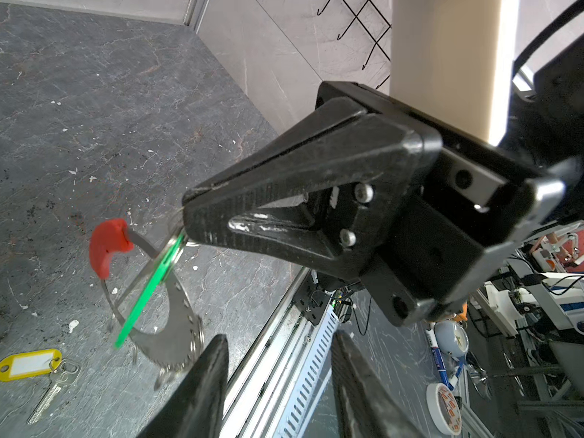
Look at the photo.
How should the gripper move sideways to line up with the small silver metal key: to the left or to the right?
left

Is the hand placed to the left of the yellow tag? Yes or no?
no

what vertical direction in the picture gets the gripper away from the yellow tag, down or up?
up

